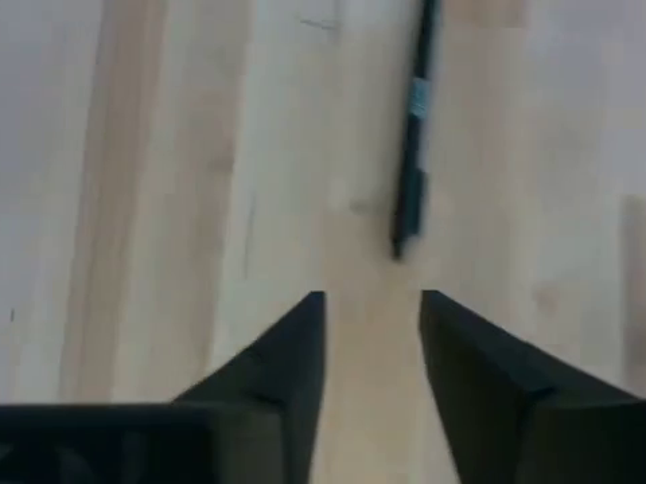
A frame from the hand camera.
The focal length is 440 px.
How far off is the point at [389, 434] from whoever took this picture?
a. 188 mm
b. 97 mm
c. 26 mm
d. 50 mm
a
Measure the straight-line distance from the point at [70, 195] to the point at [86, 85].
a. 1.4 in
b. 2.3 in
b
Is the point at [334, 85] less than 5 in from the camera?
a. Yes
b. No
b
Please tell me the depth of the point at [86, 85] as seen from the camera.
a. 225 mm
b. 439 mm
a
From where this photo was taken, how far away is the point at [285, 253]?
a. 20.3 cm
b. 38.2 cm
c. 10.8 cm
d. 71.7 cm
a
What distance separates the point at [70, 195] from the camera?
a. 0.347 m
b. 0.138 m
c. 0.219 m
c
